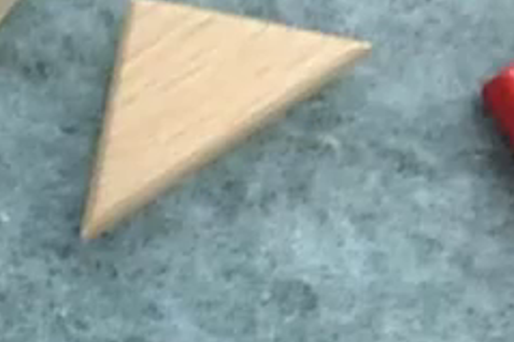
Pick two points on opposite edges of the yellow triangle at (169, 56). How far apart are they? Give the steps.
Physical size ≈ 2.4 cm
Edges: (132, 0), (230, 147)
Size in the image = sqrt((230 - 132)^2 + (147 - 0)^2) = 177 px
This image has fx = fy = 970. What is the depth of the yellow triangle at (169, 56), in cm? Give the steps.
Depth = focal length * physical size / size in the image = 970 * 2.4 / 177 = 13.2 cm
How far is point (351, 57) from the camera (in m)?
0.134
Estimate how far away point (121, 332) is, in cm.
13.6
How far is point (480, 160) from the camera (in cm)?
14.5
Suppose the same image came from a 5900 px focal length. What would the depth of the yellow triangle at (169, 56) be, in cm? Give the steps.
Depth = focal length * physical size / size in the image = 5900 * 2.4 / 177 = 80.0 cm
